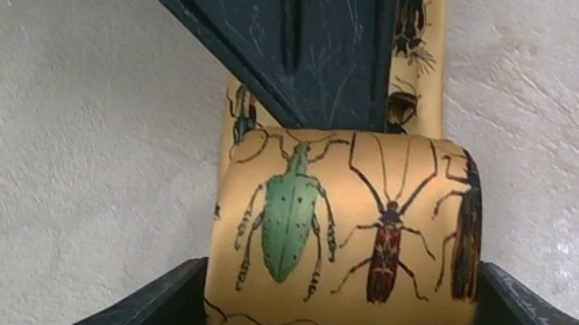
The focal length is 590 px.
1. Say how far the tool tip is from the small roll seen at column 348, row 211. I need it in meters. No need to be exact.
0.04 meters
